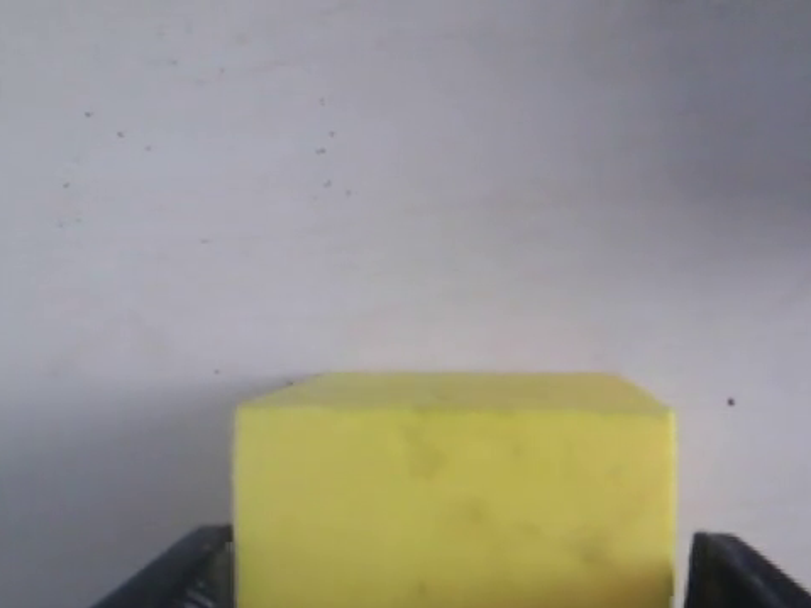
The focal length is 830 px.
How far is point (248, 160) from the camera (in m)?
0.17
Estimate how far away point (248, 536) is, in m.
0.11
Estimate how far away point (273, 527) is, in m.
0.11
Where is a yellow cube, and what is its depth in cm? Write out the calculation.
Pixel: (456, 537)
Opposite edges: (237, 593), (671, 593)
Span in pixels = 671 − 237 = 434 px
Actual span ≈ 5.8 cm
Distance from the camera = focal length × actual span ÷ span in pixels = 830 × 5.8 ÷ 434 = 11.1 cm
